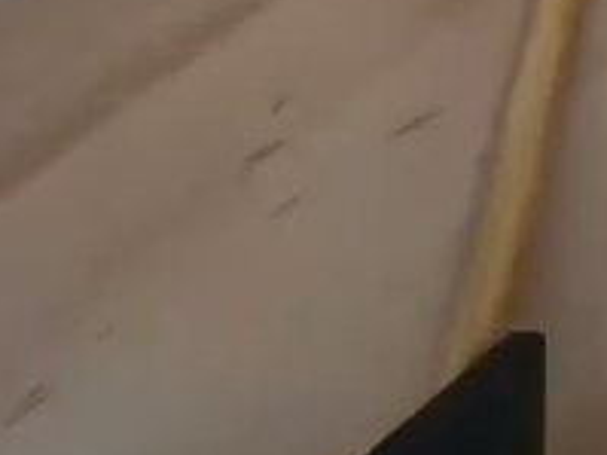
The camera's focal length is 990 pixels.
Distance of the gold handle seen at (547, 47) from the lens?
12.5 cm.
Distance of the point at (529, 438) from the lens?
8.5 cm.
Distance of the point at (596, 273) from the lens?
11.8 cm.
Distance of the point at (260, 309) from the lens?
12.9 cm.
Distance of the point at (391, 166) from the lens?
12.9 cm.
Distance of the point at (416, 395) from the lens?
12.1 cm.
